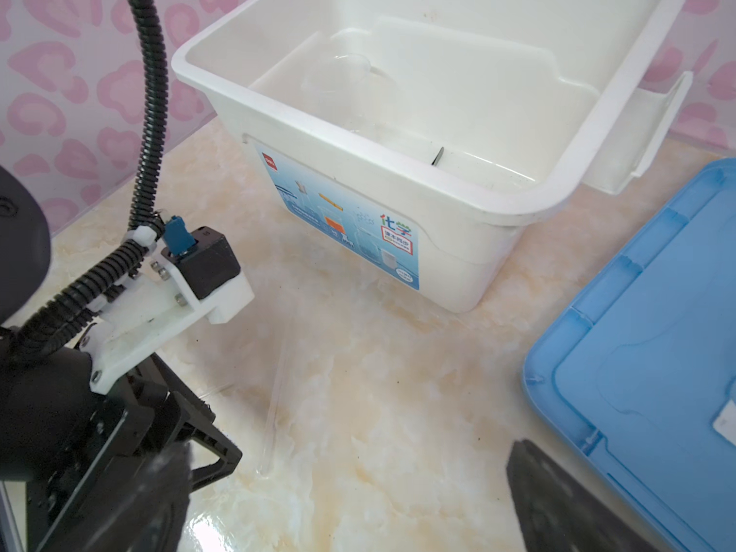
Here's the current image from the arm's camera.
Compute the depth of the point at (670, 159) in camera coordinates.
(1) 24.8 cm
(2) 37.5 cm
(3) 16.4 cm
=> (2) 37.5 cm
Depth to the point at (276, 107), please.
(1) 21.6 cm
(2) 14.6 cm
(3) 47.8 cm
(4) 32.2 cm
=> (1) 21.6 cm
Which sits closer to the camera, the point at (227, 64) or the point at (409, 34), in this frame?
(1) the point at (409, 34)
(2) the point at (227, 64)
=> (2) the point at (227, 64)
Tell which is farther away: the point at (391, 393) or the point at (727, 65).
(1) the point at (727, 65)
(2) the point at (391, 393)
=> (1) the point at (727, 65)
